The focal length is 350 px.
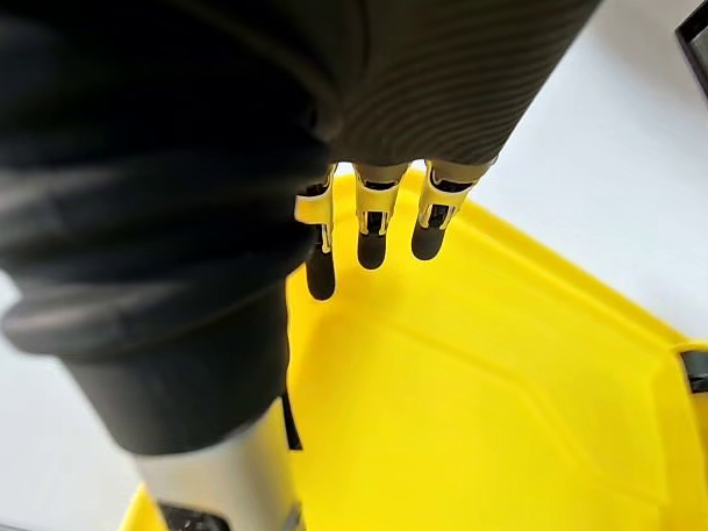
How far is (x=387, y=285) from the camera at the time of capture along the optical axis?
0.238 m

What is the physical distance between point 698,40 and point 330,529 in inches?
45.62

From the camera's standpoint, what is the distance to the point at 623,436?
25.1 centimetres

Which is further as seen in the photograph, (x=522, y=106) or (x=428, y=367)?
(x=428, y=367)

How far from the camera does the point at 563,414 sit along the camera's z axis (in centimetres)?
24.6

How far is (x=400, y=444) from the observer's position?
199 mm

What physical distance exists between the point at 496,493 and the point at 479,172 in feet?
0.658

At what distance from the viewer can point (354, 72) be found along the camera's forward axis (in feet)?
0.196

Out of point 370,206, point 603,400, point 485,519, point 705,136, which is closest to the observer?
point 370,206

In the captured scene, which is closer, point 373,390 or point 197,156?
point 197,156

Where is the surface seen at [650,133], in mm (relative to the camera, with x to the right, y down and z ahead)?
(410, -183, 495)

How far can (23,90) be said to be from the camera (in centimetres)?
3.7

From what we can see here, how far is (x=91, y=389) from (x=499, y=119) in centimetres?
9.1

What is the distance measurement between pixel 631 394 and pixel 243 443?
0.319m

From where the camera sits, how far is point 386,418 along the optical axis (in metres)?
0.203

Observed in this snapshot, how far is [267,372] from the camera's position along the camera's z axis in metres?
0.062

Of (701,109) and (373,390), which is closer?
(373,390)

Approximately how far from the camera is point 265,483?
0.065m

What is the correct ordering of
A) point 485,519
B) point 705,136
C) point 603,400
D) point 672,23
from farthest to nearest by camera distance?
point 672,23
point 705,136
point 603,400
point 485,519

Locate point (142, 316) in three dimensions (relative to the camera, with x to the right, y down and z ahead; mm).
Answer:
(-28, 7, 45)

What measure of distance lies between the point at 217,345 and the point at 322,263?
0.100 metres

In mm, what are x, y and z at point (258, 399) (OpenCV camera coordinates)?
(-17, 24, 60)

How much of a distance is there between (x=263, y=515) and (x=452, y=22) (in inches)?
3.61
